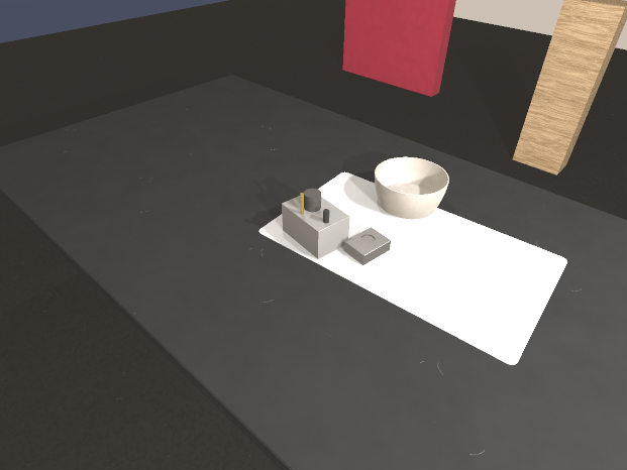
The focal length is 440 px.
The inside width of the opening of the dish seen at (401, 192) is 14.0cm.
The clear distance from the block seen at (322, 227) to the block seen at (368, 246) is 1.0cm.
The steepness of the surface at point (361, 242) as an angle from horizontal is 7 degrees.
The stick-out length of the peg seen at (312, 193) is 3.0cm.
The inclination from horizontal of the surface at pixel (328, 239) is 90 degrees.
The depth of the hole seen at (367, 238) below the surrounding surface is 0.3cm.
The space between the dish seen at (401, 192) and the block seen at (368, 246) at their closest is 7.5cm.
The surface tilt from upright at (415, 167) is 9 degrees.
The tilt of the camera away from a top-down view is 51 degrees.
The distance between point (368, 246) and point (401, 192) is 21.4cm.
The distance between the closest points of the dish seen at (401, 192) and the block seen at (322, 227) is 11.2cm.
